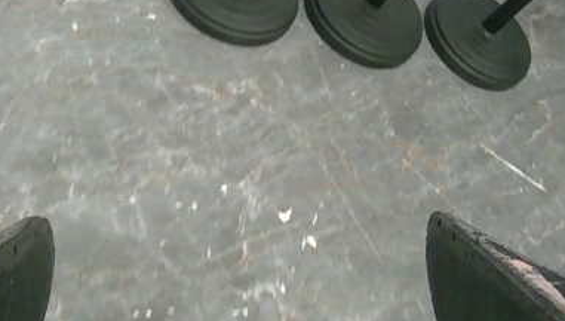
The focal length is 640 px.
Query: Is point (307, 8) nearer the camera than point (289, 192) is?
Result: Nope.
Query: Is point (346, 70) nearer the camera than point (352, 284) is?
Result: Nope.
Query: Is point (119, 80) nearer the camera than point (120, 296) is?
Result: Nope.
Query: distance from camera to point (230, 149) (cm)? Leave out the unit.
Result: 44.8
